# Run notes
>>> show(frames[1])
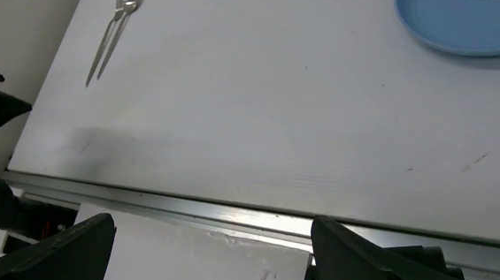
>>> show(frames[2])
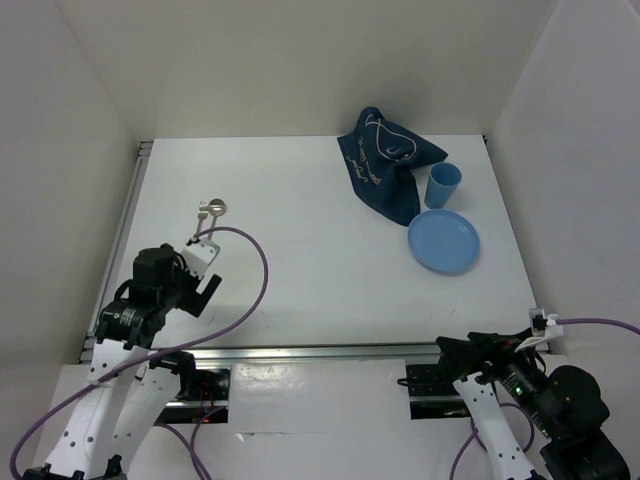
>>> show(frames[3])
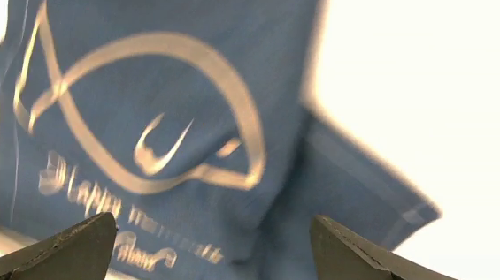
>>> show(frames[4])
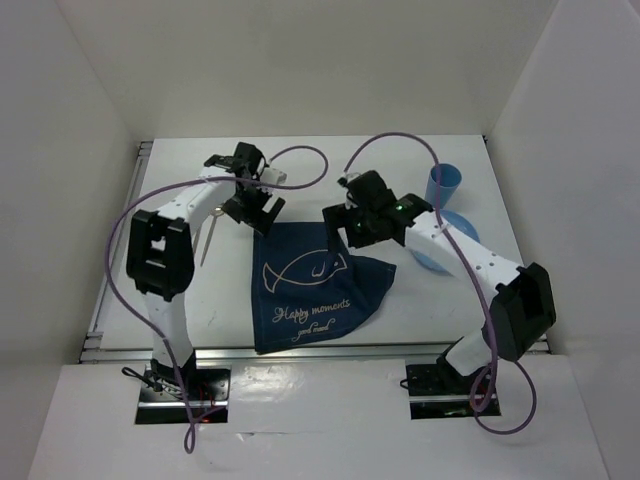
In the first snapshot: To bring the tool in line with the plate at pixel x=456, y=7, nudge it right.
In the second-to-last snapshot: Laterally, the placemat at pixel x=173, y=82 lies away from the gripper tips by 3.6 cm left.
